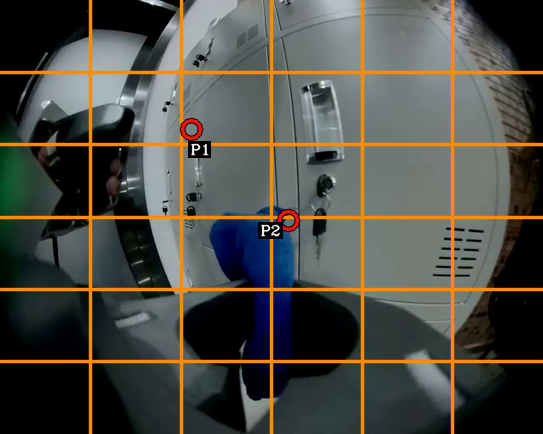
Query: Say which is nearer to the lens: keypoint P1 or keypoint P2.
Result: keypoint P2
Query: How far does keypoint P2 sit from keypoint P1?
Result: about 0.373 m
